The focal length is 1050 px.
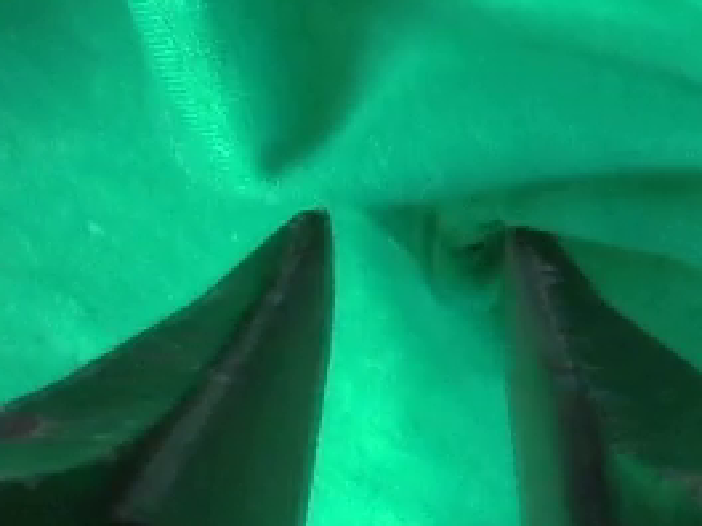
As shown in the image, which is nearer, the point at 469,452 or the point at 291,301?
the point at 291,301

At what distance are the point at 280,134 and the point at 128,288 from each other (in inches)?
2.88

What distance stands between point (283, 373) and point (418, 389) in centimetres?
6.5

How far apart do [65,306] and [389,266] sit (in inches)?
2.82

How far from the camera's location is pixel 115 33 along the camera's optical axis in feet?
0.539

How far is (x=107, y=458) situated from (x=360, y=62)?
0.074 meters

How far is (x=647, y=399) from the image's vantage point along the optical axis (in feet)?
0.268

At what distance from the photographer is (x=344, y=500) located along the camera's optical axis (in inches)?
7.40

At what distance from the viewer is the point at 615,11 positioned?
0.120 meters

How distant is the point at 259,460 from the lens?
0.095 metres

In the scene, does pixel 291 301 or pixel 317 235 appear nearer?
pixel 291 301

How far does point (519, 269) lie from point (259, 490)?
4.1 cm

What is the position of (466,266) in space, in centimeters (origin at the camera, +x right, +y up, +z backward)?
(1.7, 0.0, -15.1)

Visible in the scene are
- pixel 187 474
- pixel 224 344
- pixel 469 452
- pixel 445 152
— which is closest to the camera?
pixel 187 474

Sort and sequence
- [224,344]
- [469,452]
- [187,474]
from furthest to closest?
1. [469,452]
2. [224,344]
3. [187,474]

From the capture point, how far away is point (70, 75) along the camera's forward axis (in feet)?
0.568

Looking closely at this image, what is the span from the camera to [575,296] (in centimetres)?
10.8

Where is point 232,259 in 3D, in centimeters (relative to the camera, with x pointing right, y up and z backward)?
(-1.9, 0.1, -17.5)

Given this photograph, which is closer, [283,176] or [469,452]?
[283,176]

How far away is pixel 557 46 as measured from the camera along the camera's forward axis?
12.3cm

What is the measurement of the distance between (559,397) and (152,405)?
1.26 inches

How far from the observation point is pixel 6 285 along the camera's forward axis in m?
0.206

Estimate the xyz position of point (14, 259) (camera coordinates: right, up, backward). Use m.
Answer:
(-0.062, 0.001, -0.201)
